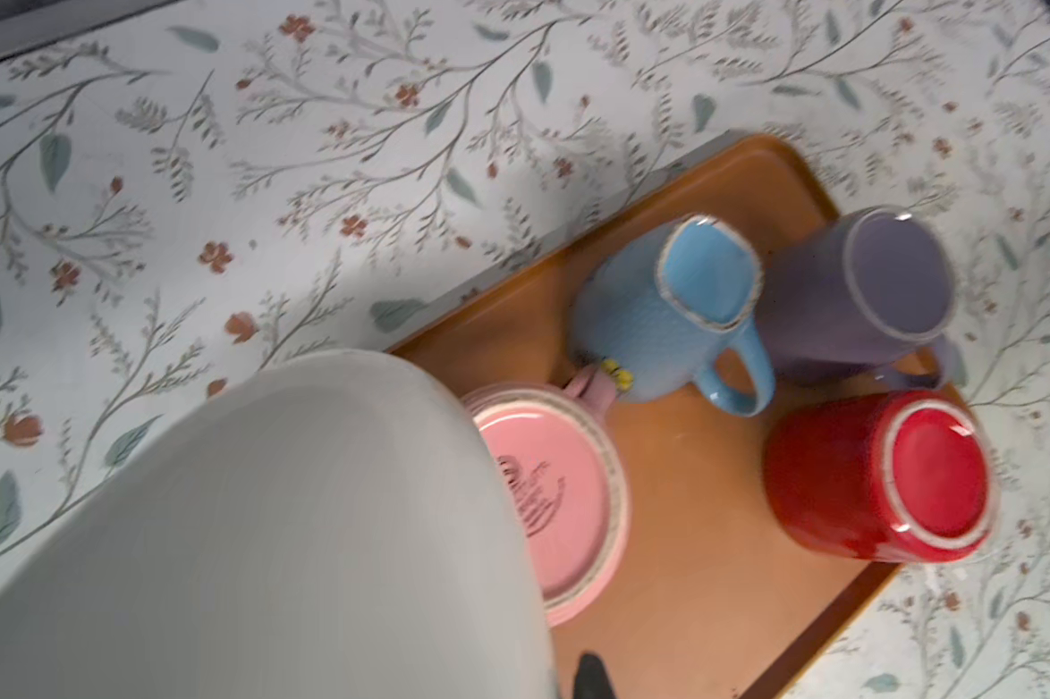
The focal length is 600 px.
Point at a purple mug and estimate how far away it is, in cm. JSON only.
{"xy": [857, 304], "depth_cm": 31.6}
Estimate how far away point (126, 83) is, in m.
0.34
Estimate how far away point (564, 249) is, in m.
0.36
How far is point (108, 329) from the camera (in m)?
0.31
